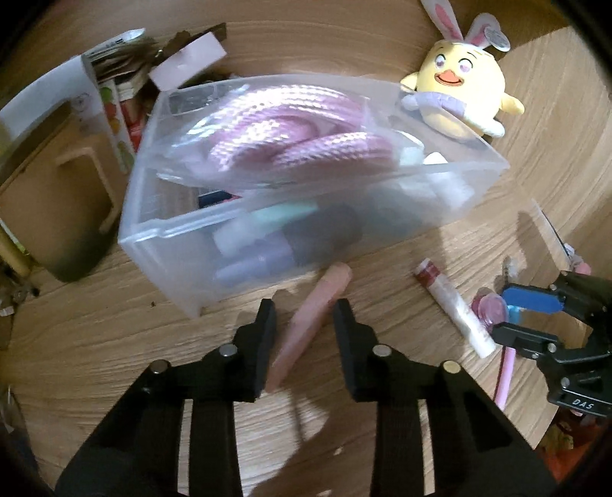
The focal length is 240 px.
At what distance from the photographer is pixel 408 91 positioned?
205 millimetres

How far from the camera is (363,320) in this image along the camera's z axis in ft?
0.426

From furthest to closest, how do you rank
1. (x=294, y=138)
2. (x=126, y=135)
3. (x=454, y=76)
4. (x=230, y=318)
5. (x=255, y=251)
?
(x=454, y=76) → (x=126, y=135) → (x=230, y=318) → (x=255, y=251) → (x=294, y=138)

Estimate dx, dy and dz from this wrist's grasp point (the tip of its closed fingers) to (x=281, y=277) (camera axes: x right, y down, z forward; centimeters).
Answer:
(-1.4, -1.8, 0.4)

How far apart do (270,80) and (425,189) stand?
0.520 feet

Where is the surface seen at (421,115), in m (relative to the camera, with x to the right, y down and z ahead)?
(0.126, -0.145, 0.205)

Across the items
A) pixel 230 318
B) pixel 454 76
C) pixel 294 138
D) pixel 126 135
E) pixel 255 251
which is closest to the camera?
pixel 294 138

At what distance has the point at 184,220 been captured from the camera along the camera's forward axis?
0.066 meters

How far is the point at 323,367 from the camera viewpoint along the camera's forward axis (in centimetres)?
11.3

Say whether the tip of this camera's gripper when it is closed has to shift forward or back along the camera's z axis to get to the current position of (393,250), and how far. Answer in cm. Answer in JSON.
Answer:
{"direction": "forward", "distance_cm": 3.1}

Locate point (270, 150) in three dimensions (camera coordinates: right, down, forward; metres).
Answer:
(-0.010, -0.027, 0.061)

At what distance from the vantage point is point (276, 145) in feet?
0.199

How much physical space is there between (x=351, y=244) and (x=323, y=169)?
0.072 m

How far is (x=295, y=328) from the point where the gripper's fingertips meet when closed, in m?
0.017

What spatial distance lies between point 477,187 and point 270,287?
174 mm

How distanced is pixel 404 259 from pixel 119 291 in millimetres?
202

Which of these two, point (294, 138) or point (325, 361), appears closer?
point (294, 138)

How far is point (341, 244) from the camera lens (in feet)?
0.423

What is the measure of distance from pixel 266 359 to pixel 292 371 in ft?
0.119

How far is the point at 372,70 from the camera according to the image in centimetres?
28.8

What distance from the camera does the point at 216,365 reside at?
2.69 inches

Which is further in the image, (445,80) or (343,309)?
(445,80)

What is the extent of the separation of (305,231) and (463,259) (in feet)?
0.479

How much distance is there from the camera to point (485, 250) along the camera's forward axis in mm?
172

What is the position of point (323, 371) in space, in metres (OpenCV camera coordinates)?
(0.009, 0.065, 0.112)

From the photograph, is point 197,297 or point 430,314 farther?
point 430,314

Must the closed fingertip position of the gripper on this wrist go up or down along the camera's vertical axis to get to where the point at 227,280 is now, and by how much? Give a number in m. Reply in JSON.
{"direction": "up", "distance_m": 0.019}
